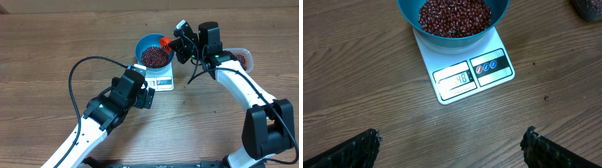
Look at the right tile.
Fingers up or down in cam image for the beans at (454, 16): up
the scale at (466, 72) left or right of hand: right
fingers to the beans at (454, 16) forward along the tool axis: 21 centimetres
